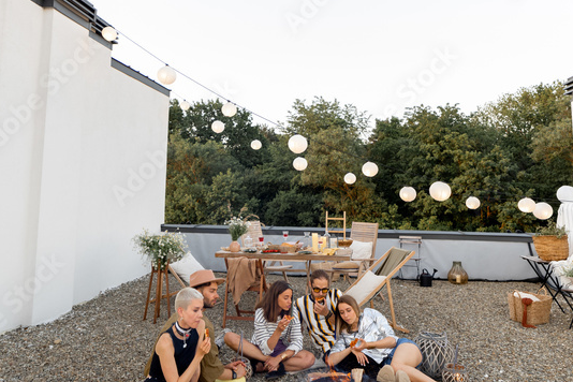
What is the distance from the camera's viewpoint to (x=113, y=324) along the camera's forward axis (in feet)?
16.9

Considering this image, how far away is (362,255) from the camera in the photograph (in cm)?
690

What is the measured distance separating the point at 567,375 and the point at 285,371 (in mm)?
2352

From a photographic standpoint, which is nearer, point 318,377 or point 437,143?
point 318,377

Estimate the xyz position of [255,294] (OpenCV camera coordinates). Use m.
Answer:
(-0.51, 1.65, 7.40)

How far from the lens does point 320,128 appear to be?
1654 centimetres

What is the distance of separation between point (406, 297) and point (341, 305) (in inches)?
147

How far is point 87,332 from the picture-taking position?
15.9 feet

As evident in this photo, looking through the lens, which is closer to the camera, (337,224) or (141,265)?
(141,265)

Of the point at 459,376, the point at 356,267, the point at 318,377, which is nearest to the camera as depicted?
the point at 318,377

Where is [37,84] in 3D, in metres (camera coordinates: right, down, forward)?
(-2.82, -1.22, 4.75)

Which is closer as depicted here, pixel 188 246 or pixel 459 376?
pixel 459 376

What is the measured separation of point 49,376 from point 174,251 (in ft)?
6.52

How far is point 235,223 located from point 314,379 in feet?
14.6

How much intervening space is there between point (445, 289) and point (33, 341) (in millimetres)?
6040

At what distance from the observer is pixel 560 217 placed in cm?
635

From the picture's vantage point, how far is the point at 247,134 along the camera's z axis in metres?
21.3

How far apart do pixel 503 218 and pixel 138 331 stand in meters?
12.1

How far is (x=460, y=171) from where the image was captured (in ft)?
47.9

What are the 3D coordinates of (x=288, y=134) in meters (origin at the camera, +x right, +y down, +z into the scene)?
(0.05, -2.32, 17.37)

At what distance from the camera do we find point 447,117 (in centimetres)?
1518

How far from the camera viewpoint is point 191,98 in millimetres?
22706

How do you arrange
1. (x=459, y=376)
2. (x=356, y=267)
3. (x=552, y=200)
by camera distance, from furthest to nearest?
(x=552, y=200), (x=356, y=267), (x=459, y=376)
